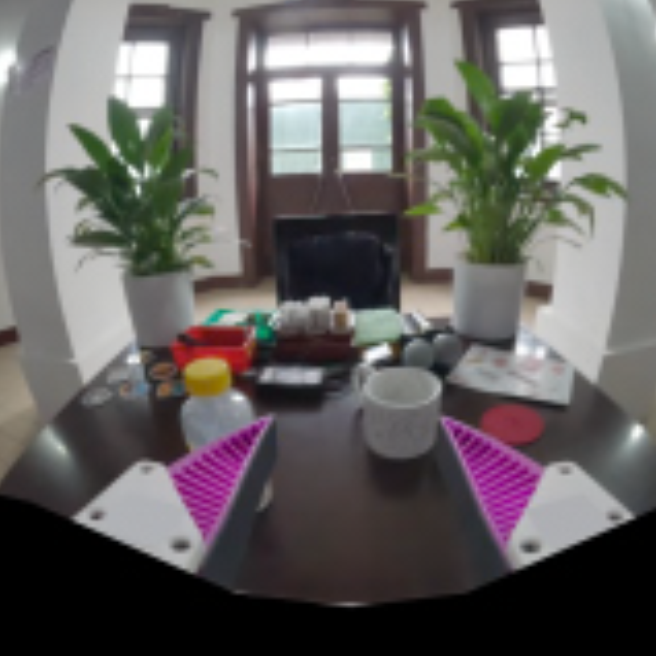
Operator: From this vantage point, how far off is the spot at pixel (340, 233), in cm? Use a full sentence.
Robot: The distance between the lens and the spot at pixel (340, 233) is 120.1 cm.
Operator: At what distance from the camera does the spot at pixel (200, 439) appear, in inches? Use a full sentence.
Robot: The spot at pixel (200, 439) lies at roughly 11.1 in from the camera.
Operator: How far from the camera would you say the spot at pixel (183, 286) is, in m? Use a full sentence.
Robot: From where the picture was taken, the spot at pixel (183, 286) is about 0.695 m away.
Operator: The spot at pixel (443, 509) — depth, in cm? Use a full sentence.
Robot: The estimated depth of the spot at pixel (443, 509) from the camera is 32.2 cm.
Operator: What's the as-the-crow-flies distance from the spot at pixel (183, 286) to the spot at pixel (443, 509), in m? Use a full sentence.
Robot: The Euclidean distance from the spot at pixel (183, 286) to the spot at pixel (443, 509) measures 0.614 m.
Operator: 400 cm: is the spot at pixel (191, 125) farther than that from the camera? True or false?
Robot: False
